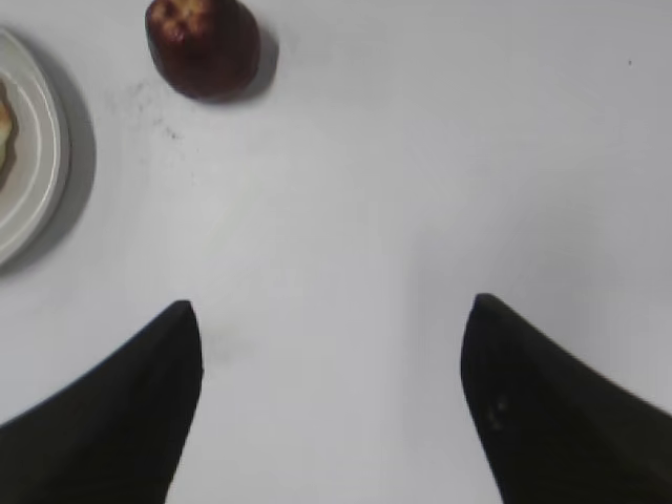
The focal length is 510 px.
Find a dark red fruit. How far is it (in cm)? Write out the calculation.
Location: (202, 44)
Opposite edges: (150, 50), (259, 50)
Span in pixels = 259 - 150 = 109 px
Real span ≈ 6.9 cm
Depth = focal length * real span / span in pixels = 510 * 6.9 / 109 = 32.3 cm
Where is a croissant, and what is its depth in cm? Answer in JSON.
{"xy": [4, 131], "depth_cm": 35.6}
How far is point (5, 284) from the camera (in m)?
0.38
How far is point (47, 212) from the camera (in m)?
0.36
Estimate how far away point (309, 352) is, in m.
0.37
